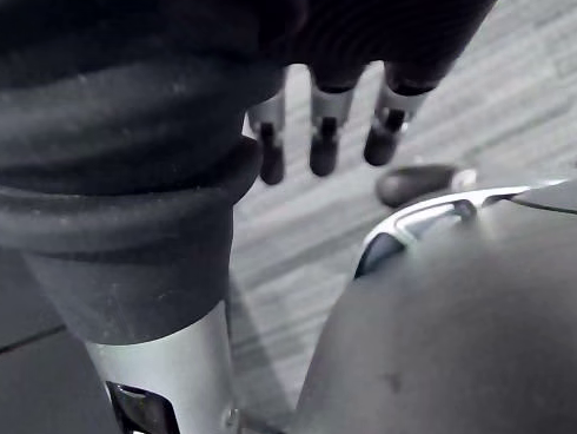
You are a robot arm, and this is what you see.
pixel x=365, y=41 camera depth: 0.093 m
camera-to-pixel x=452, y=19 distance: 0.087 m
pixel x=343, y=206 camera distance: 0.571 m
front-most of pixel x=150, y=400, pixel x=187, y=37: Pixel x=187, y=37
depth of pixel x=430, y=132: 0.517 m
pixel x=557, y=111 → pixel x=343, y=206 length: 0.316 m
